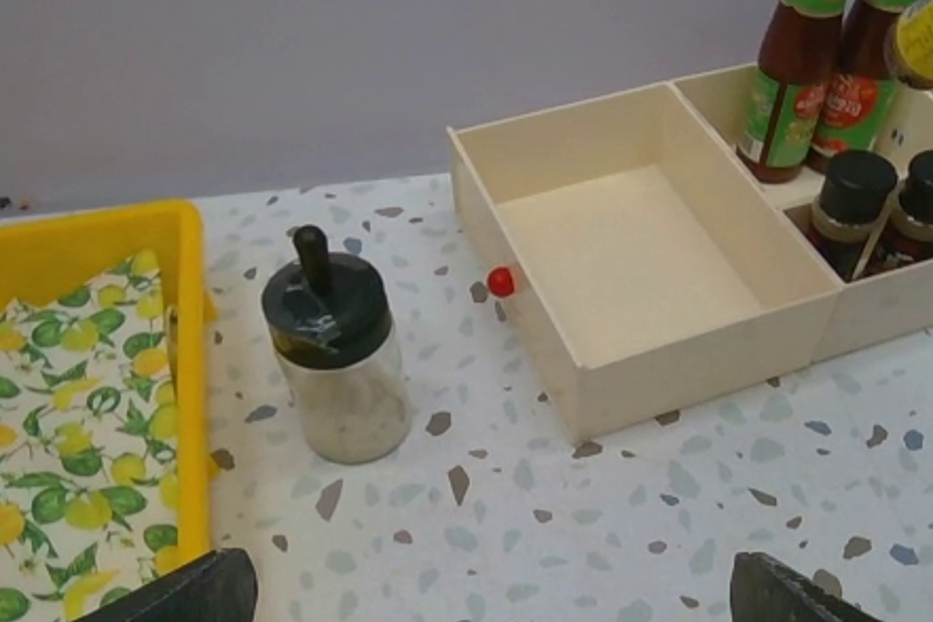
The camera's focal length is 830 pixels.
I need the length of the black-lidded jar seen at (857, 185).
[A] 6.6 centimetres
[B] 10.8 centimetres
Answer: A
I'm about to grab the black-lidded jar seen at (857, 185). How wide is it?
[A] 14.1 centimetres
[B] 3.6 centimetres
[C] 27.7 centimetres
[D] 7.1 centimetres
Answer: B
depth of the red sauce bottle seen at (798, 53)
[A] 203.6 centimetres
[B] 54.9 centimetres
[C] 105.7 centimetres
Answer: B
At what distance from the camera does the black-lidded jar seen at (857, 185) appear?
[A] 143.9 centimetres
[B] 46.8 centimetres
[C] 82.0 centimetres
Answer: B
